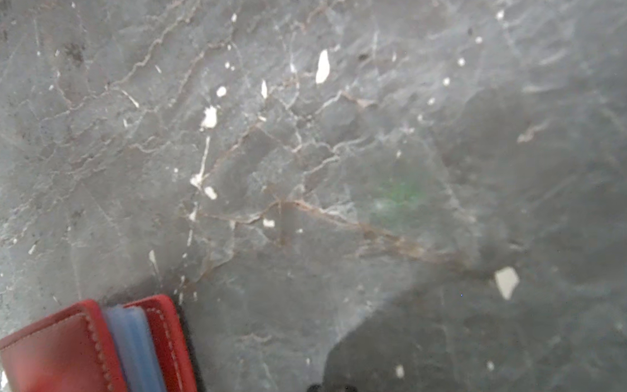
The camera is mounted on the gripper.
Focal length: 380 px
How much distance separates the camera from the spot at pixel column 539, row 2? 0.071 m
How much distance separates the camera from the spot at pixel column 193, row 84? 0.112 m
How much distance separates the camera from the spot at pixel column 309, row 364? 0.102 m
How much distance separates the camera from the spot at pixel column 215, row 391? 0.119 m
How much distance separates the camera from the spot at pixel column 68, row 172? 0.142 m
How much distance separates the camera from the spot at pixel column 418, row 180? 0.085 m
